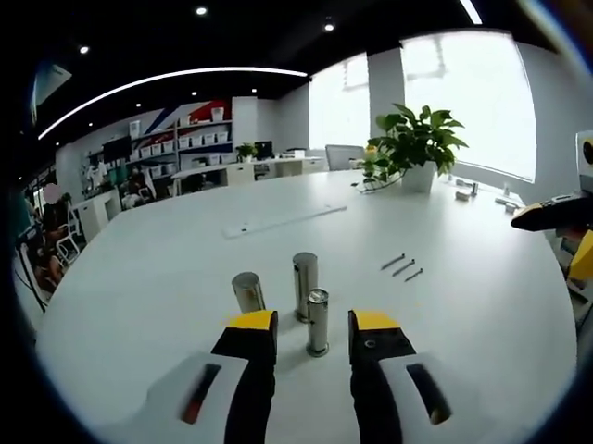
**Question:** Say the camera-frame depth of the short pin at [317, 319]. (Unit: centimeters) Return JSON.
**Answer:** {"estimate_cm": 11.4}

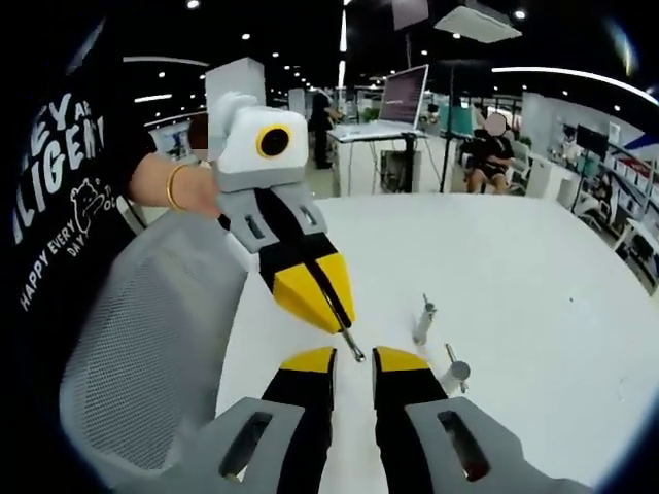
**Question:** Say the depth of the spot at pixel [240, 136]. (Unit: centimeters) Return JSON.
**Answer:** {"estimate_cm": 12.2}

